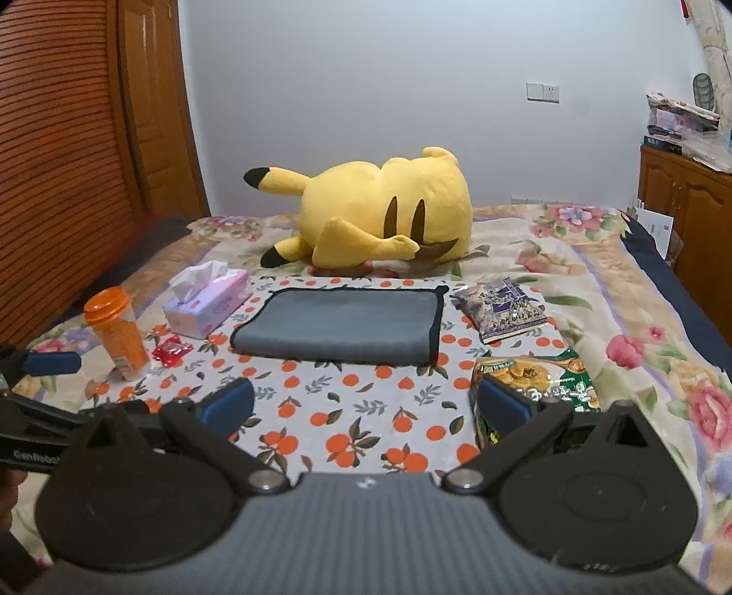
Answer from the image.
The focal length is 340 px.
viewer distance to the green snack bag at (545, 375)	1.1 feet
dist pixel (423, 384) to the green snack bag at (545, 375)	0.5 feet
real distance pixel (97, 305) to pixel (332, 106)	5.2 feet
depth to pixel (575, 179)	4.8 feet
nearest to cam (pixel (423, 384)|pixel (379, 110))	pixel (423, 384)
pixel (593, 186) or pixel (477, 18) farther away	pixel (593, 186)
